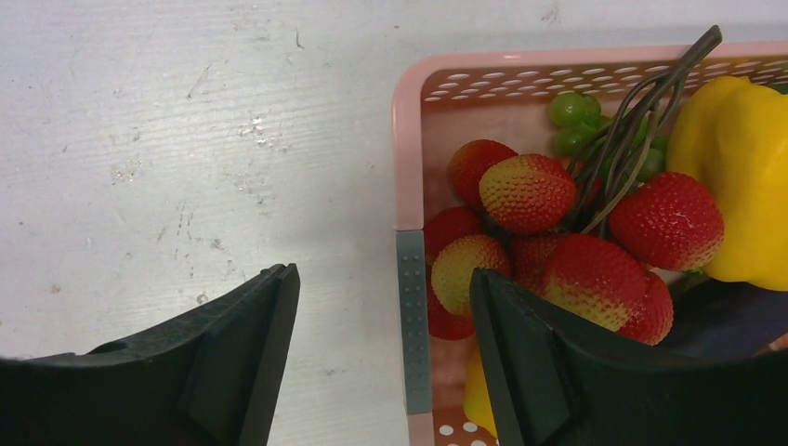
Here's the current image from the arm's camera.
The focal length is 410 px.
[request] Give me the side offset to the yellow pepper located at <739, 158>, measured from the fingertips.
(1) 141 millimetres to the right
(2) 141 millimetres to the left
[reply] 1
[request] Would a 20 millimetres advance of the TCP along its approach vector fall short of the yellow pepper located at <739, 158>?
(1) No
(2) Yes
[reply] 2
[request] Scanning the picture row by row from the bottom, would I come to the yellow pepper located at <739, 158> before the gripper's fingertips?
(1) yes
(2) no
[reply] 2
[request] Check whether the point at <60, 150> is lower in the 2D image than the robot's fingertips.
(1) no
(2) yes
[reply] 1
